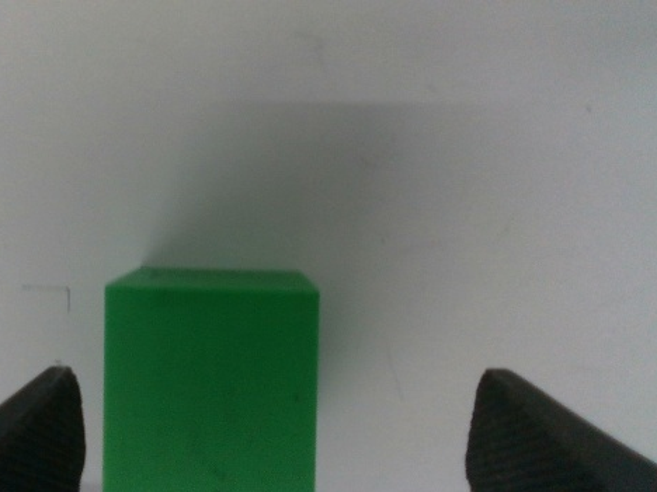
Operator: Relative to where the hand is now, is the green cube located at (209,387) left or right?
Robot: Left.
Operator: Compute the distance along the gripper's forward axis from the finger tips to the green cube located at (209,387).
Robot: Around 2.6 cm.
